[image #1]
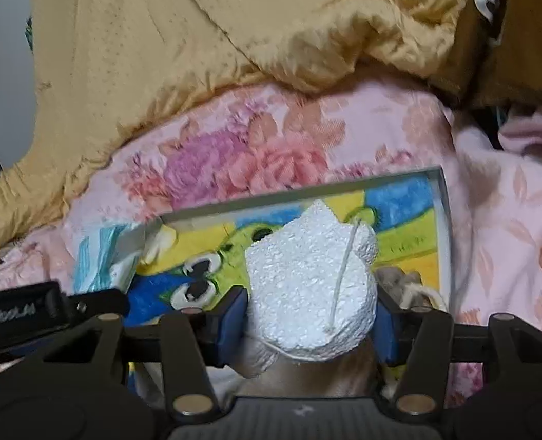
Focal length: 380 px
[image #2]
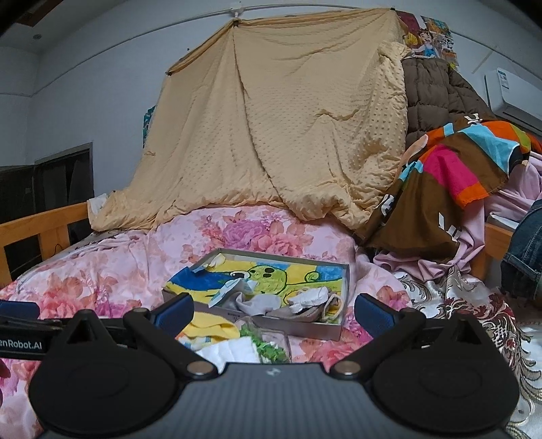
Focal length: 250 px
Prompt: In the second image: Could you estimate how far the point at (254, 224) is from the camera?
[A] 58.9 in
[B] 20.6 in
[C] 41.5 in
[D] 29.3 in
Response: D

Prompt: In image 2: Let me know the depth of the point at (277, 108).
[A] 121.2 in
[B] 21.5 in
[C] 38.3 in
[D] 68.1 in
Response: C

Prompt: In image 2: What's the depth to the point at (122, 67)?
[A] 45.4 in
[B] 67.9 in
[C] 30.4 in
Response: A

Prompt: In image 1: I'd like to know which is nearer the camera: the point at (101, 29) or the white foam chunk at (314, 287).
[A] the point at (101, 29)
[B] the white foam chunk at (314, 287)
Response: B

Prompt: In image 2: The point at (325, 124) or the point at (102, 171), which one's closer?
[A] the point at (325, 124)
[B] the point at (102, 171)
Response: A

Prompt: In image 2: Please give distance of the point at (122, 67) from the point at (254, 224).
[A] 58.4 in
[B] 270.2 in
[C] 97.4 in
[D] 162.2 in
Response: A

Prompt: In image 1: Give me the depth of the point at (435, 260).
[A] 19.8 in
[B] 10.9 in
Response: B

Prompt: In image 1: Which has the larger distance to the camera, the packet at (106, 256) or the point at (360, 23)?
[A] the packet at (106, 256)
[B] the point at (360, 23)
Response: B

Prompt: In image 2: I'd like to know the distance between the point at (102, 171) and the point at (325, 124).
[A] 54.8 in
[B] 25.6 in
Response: A

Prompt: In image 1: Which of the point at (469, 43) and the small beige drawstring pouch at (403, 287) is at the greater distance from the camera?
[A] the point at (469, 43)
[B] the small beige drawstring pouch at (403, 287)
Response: A

